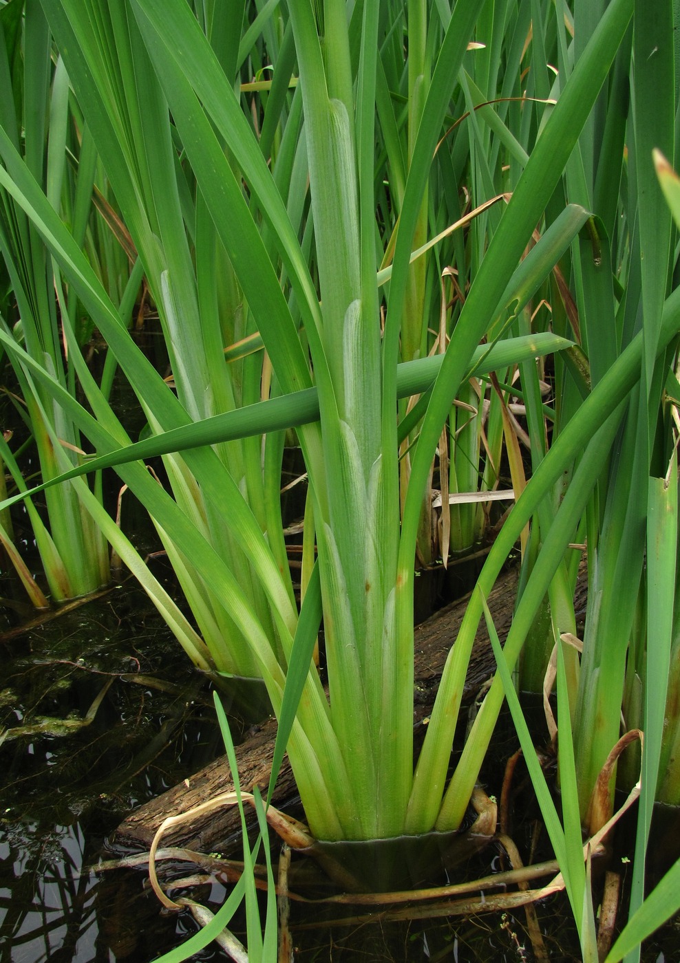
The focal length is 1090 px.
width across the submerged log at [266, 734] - 3.0 inches
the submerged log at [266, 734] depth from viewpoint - 41.3 inches
